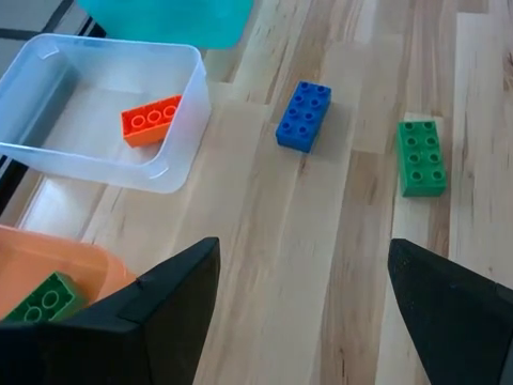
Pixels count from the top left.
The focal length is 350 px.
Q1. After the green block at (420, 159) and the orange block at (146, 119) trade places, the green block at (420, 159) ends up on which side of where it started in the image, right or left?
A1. left

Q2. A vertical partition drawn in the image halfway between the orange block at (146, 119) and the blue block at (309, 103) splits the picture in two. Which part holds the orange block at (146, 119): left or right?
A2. left

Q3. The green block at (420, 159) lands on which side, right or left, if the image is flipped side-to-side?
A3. left

